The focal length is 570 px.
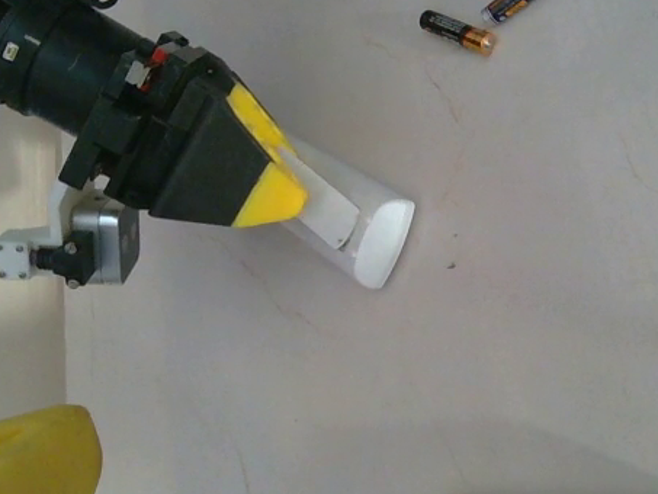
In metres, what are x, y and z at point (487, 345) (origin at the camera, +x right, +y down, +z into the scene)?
(0.071, 0.044, 0.254)

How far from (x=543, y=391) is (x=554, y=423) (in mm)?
13

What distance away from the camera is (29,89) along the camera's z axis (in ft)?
0.798

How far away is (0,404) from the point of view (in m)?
0.569

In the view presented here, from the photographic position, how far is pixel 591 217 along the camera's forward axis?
8.74 inches

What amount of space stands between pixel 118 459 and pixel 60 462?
1.490 feet

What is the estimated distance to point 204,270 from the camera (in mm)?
421

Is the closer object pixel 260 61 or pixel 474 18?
pixel 474 18

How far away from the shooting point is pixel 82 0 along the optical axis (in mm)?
247

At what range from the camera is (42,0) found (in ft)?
0.779

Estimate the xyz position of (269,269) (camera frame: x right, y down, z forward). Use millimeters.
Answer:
(-37, 14, 368)

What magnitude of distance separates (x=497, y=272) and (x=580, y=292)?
0.126 feet

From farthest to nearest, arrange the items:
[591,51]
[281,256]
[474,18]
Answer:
[281,256]
[474,18]
[591,51]

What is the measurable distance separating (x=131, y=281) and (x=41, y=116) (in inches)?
10.27

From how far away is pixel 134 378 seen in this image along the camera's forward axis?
1.595 feet

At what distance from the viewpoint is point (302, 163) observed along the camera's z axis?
0.304 meters

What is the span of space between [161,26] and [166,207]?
30.4 centimetres

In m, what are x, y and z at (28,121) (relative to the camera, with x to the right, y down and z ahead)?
(-0.330, -0.139, 0.647)

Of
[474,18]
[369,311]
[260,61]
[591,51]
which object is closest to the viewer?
[591,51]

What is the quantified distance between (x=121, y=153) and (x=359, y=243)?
11.6 centimetres

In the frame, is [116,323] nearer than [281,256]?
No

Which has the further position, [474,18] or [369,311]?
[369,311]

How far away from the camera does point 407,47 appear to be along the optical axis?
0.968 ft
